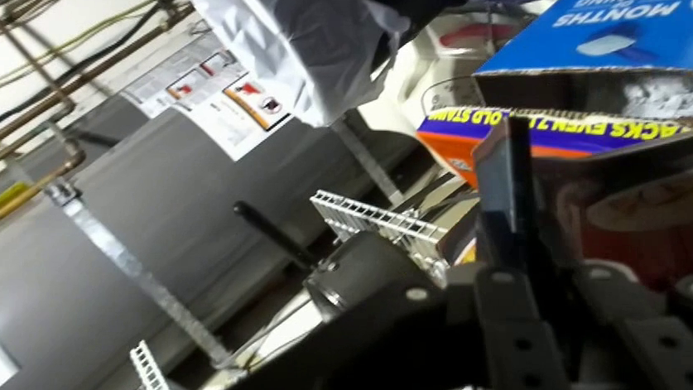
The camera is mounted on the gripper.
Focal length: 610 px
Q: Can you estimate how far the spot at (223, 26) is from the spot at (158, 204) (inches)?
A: 24.1
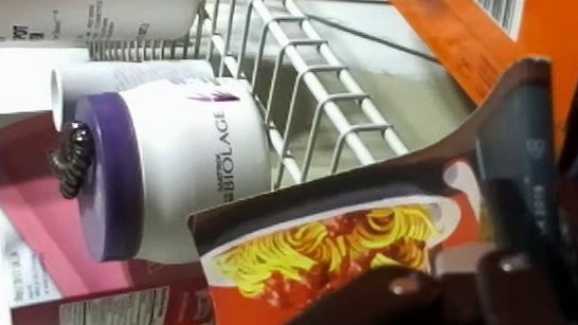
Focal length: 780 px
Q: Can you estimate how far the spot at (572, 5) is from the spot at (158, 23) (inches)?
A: 13.7
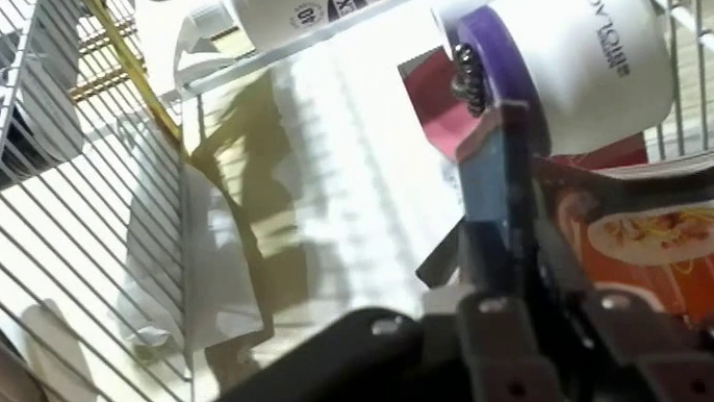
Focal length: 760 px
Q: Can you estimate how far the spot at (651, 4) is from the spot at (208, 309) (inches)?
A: 19.0
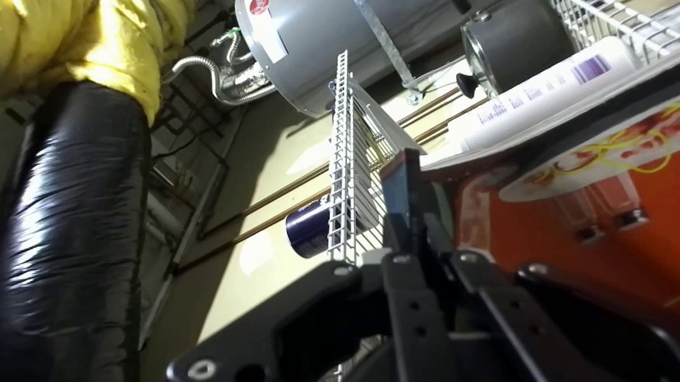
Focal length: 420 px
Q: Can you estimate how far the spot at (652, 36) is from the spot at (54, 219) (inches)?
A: 44.3
